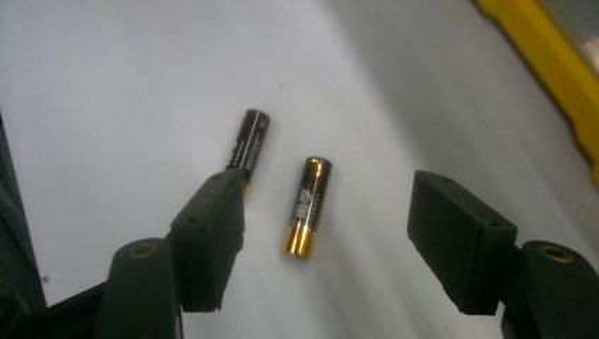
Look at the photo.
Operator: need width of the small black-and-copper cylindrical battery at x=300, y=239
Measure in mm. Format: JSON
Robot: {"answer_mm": 13}
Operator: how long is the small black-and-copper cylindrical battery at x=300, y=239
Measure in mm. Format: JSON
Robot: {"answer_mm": 48}
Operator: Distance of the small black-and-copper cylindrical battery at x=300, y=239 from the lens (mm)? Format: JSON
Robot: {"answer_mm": 142}
